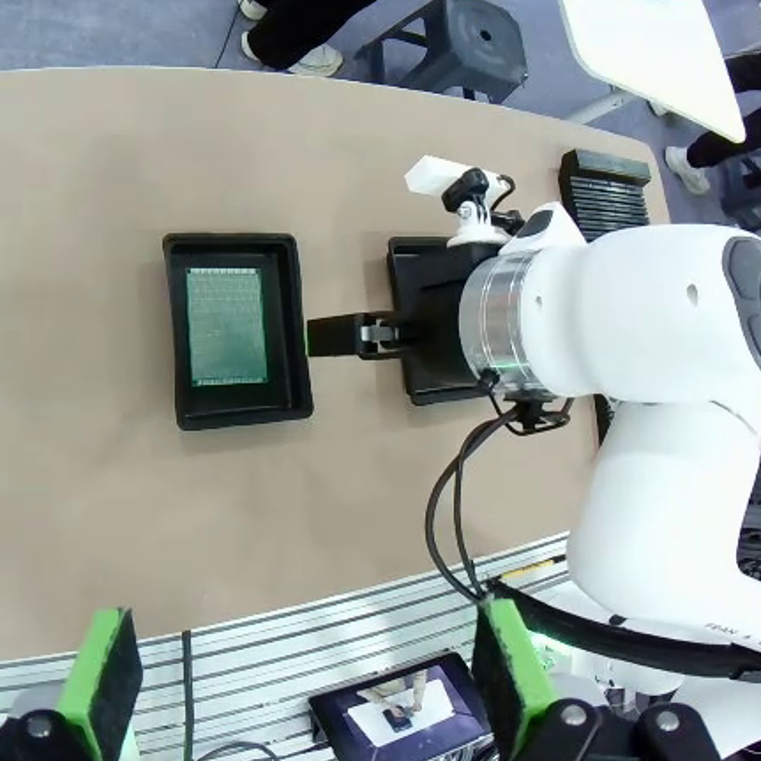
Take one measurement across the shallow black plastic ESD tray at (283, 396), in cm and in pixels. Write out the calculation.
Real size ~ 19.1 cm
Opposite edges: (230, 234), (245, 425)
Size in pixels = sqrt((245 - 230)**2 + (425 - 234)**2) = 192 px
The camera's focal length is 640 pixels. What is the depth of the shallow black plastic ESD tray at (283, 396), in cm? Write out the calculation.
Depth = focal length * real size / size in pixels = 640 * 19.1 / 192 = 63.7 cm
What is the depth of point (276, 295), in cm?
65.7
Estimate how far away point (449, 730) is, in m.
0.78
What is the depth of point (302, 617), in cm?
81.4
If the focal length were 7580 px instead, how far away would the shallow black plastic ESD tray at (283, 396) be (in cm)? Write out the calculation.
Depth = focal length * real size / size in pixels = 7580 * 19.1 / 192 = 754.1 cm
